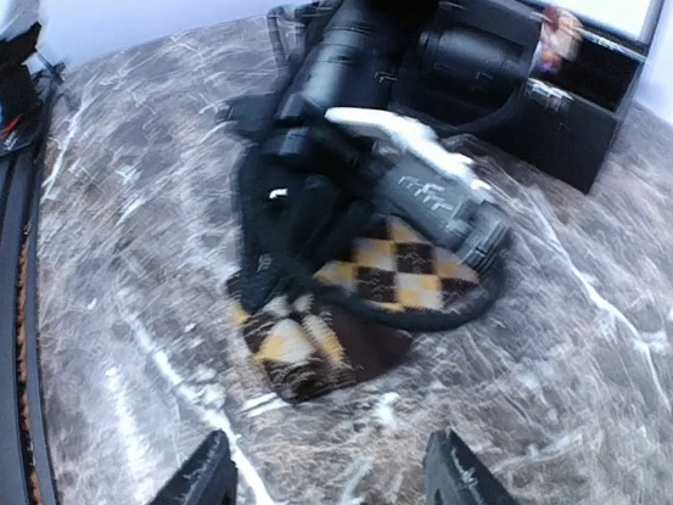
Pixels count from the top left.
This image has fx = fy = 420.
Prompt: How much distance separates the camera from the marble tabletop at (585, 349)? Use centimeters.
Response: 21.0 cm

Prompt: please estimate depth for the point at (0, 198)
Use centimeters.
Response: 30.1 cm

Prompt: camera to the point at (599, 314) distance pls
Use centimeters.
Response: 22.6 cm

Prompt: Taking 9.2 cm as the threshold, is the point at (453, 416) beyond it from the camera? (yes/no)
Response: yes

